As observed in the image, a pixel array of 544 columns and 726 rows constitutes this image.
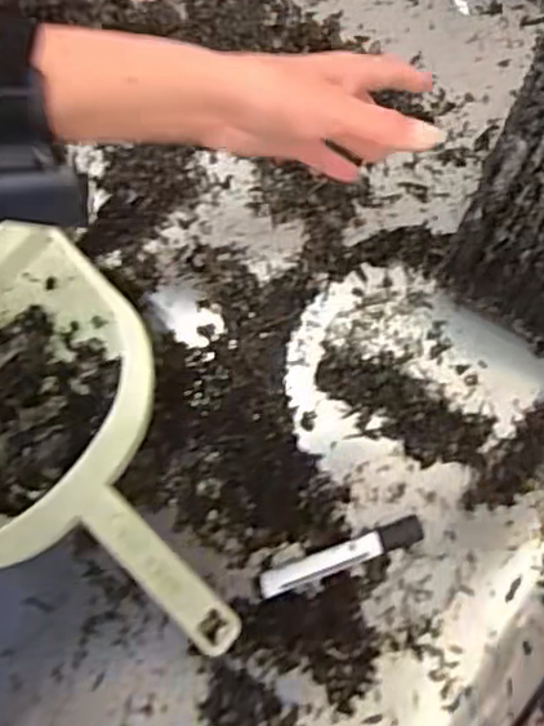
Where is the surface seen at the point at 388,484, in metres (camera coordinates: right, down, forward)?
(0.094, 0.088, 0.628)

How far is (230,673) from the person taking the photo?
627 millimetres

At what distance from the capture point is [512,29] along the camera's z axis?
653 mm

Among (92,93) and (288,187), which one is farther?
(288,187)

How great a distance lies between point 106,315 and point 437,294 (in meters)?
0.28

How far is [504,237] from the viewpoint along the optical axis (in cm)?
45.5

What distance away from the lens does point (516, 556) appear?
610mm

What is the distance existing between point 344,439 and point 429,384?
0.08 metres

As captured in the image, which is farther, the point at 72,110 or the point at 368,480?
the point at 368,480

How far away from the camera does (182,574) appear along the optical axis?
539 mm

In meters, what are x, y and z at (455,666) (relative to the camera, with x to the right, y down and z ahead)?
(0.137, 0.210, 0.609)

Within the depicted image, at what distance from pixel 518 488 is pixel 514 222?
0.25m

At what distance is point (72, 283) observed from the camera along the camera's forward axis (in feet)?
2.17

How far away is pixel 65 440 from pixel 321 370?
201mm

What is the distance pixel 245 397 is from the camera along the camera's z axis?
0.64m

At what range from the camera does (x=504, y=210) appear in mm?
446

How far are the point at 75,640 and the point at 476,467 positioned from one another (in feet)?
1.05

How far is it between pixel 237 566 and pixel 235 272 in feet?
0.74

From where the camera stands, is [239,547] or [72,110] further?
[239,547]

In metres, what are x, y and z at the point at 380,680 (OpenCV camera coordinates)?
(0.083, 0.218, 0.615)

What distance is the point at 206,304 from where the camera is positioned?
0.65m
